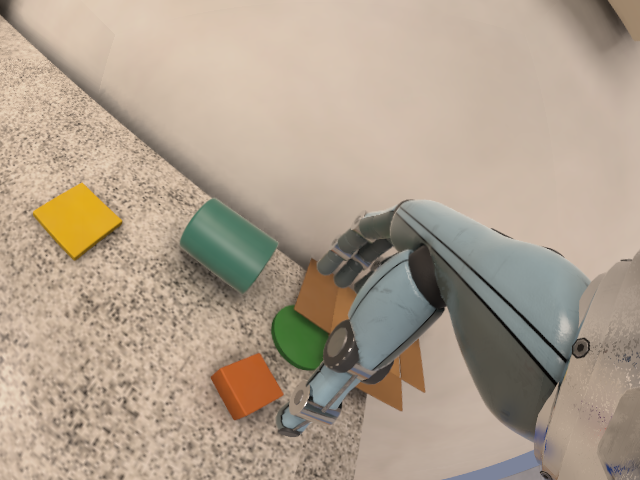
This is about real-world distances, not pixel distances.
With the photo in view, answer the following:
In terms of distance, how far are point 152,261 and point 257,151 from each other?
0.213 m

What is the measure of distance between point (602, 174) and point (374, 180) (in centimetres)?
36.4

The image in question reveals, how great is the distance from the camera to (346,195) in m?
0.424

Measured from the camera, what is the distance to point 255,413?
10.46 inches

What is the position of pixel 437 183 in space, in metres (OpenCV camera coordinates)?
(0.159, -0.077, 0.386)

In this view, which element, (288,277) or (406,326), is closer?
(406,326)

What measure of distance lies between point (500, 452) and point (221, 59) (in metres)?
1.361

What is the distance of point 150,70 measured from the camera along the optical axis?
0.376 m

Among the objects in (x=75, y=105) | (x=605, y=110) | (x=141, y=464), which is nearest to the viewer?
(x=141, y=464)

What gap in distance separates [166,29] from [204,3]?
0.246ft

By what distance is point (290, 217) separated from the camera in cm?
46.1

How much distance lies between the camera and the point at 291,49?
0.334m

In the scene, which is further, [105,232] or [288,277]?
[288,277]

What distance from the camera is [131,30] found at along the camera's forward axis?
1.122 ft

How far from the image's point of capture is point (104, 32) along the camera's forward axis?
0.346 m

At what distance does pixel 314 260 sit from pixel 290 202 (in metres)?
0.104

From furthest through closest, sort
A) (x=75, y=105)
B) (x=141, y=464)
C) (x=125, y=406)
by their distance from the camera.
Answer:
(x=75, y=105), (x=125, y=406), (x=141, y=464)

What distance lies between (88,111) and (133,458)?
1.602 feet

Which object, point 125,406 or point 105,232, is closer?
point 125,406

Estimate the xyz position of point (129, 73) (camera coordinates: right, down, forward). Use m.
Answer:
(-0.317, -0.277, 0.382)

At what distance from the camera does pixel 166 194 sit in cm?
37.9

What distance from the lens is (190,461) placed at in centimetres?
19.4

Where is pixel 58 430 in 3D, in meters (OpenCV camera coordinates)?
(-0.202, 0.147, 0.138)
